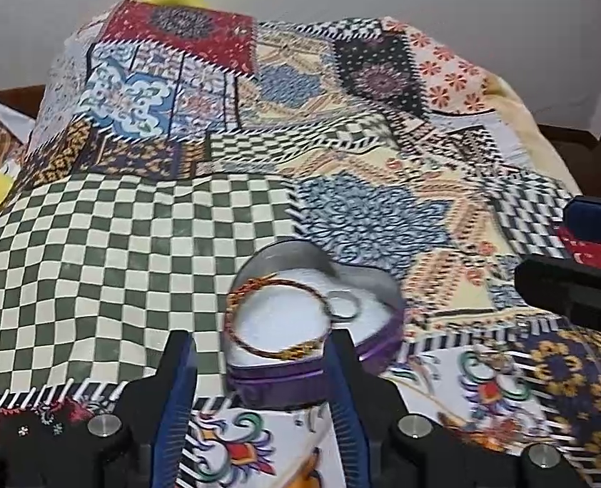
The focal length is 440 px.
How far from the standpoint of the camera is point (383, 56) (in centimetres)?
72.7

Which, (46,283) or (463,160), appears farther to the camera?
(463,160)

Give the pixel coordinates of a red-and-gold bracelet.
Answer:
[260,347]

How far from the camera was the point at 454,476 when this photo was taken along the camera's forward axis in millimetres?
65

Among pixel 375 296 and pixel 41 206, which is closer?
pixel 375 296

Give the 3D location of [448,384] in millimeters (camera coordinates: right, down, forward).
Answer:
(80, 75, 218)

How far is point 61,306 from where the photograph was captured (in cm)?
23.5

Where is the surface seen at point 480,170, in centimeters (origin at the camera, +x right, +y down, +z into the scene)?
(20.8, -8.2, 47.3)

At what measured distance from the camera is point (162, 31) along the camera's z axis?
0.605m

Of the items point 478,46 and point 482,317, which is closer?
point 482,317

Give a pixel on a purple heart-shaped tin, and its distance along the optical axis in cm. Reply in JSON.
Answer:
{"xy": [297, 386], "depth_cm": 21.1}

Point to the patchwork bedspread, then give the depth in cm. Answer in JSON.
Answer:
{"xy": [133, 259], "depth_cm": 27.9}

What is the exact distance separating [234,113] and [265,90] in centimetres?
9.5

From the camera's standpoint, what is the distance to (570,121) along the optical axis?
1.924 meters

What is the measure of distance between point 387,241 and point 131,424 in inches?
10.85

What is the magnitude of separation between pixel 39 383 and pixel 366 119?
1.351 ft

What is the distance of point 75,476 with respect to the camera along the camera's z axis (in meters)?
0.063

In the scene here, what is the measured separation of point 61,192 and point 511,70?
1893 mm

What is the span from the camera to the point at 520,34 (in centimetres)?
153.2

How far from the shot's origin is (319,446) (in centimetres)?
19.9
